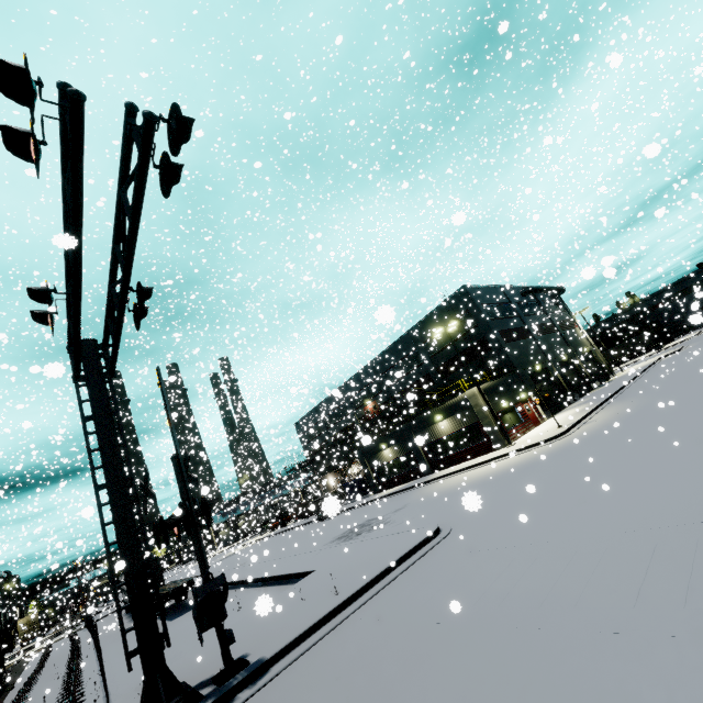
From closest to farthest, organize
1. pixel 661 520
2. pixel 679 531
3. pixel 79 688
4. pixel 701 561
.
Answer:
1. pixel 701 561
2. pixel 679 531
3. pixel 661 520
4. pixel 79 688

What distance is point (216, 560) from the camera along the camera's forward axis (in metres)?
53.5

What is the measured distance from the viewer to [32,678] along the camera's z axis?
67.4 ft

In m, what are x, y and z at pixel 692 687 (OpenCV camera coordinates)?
(3.28, 3.23, 3.38)

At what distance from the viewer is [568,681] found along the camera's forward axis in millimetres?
4070

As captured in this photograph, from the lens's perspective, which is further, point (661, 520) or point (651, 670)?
point (661, 520)

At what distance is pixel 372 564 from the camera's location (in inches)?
455

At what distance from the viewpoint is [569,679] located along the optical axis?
409 cm

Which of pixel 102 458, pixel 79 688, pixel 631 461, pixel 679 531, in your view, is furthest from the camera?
pixel 79 688

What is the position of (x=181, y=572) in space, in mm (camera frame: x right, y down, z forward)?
(-31534, 41126, 65312)

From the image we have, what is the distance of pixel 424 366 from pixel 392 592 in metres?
32.9

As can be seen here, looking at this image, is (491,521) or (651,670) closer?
(651,670)

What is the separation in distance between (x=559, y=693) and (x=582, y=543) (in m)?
3.93

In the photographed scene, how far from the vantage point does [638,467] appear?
9.95m

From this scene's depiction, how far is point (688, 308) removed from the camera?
76625 mm

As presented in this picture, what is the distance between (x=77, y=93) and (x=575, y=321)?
189 feet

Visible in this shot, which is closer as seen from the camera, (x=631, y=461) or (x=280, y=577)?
(x=631, y=461)

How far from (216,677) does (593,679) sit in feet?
25.8

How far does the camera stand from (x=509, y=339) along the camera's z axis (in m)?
35.5

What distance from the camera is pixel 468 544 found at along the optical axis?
10.1 metres

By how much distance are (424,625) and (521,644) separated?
2294 millimetres

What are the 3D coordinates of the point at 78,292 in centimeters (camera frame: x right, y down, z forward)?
(-523, -113, 673)

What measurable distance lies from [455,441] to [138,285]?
27.2 meters
